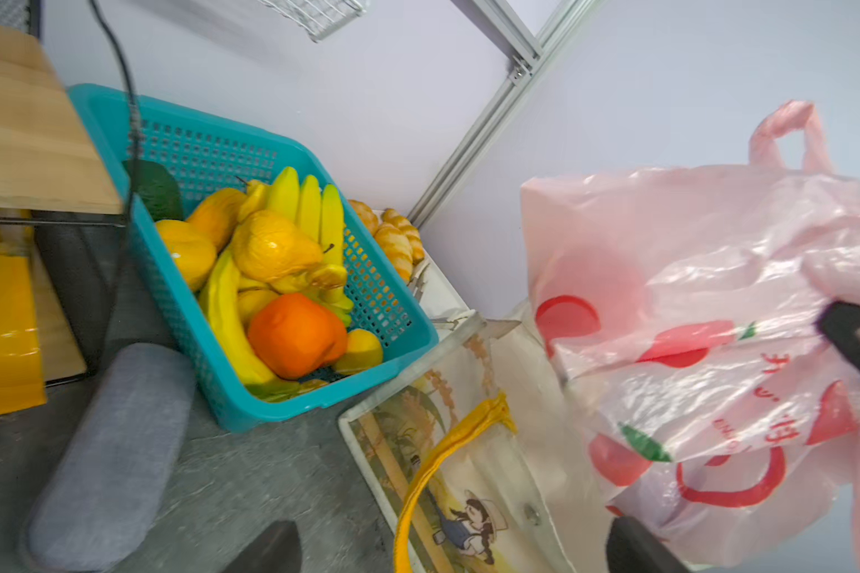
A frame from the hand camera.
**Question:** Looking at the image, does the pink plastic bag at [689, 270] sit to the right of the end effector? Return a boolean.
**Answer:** True

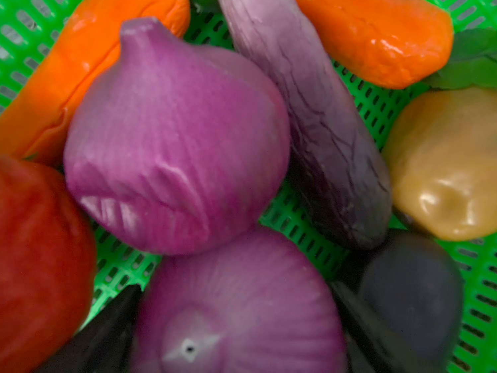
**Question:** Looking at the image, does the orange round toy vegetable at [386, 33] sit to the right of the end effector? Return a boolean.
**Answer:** True

